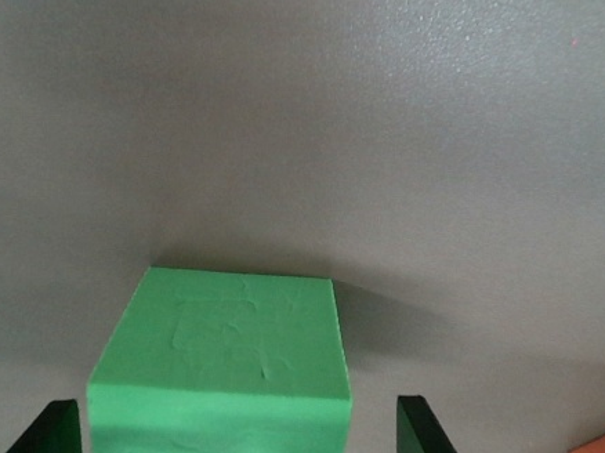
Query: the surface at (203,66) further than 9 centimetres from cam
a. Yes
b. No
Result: a
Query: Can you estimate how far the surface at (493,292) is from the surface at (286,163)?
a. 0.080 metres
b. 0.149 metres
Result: a
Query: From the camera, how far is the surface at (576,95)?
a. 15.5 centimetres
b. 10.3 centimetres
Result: a
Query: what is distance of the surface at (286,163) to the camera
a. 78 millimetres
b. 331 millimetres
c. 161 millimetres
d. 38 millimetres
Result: c
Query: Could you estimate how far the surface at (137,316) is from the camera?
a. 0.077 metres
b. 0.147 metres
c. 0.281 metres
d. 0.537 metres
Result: b
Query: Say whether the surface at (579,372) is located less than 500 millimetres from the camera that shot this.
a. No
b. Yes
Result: b
